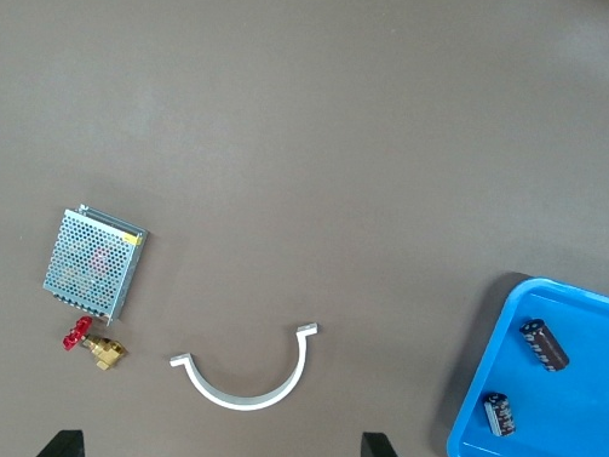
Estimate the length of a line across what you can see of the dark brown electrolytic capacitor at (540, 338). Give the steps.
True size ~ 6.7 cm
Edges: (528, 321), (560, 368)
Size in pixels = sqrt((560 - 528)**2 + (368 - 321)**2) = 57 px
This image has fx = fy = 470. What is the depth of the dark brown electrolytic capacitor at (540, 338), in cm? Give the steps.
Distance from the camera = focal length * true size / size in pixels = 470 * 6.7 / 57 = 55.2 cm
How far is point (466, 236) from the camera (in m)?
0.580
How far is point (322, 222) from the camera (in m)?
0.594
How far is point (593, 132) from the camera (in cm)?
54.6
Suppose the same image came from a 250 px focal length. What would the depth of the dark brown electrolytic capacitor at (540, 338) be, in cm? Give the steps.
Distance from the camera = focal length * true size / size in pixels = 250 * 6.7 / 57 = 29.4 cm
